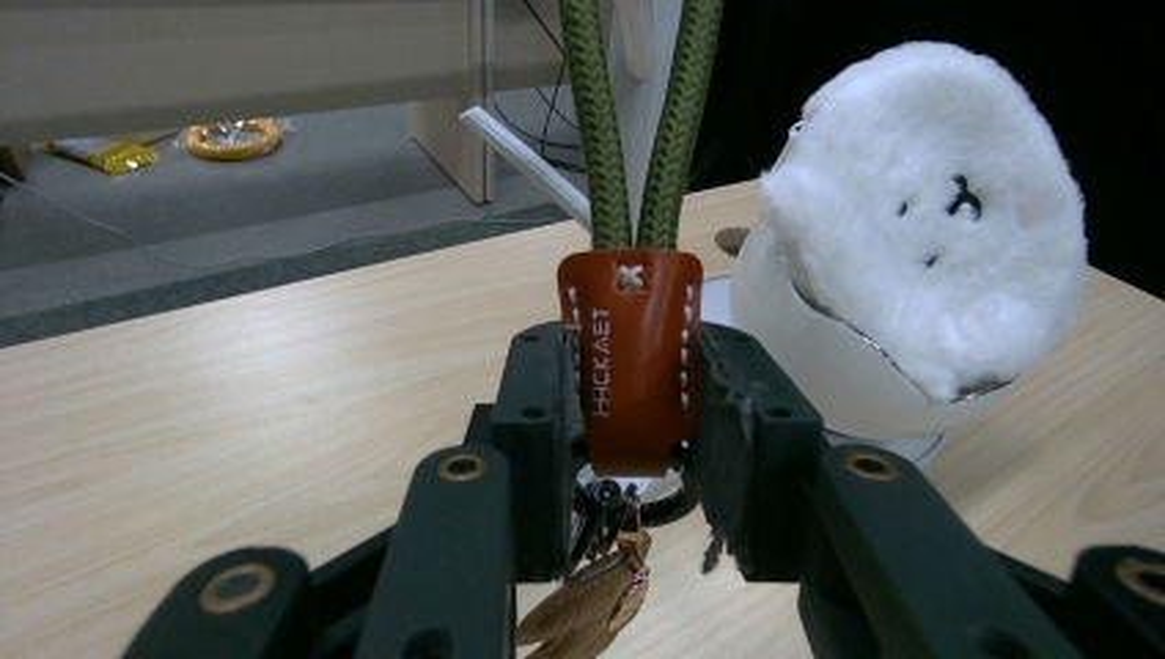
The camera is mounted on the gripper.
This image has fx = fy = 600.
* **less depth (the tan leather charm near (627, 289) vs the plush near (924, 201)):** The tan leather charm
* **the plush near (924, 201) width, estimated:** 12.7 centimeters
